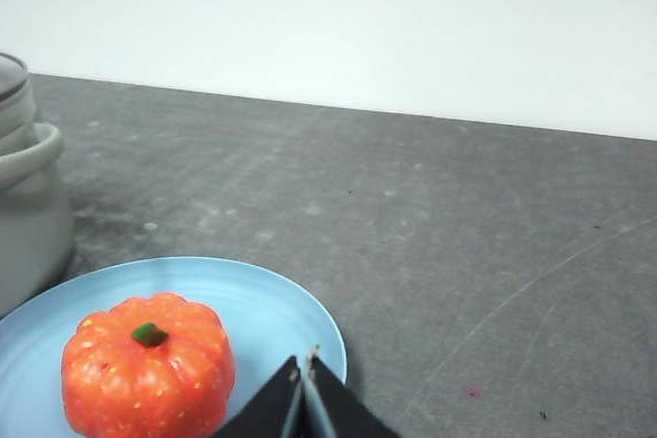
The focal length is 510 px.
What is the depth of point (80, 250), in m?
0.404
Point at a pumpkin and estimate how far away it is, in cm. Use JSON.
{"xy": [147, 370], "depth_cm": 22.1}
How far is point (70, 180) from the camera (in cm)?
51.7
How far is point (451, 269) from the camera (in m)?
0.391
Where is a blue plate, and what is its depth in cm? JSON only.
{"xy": [3, 429], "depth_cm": 25.4}
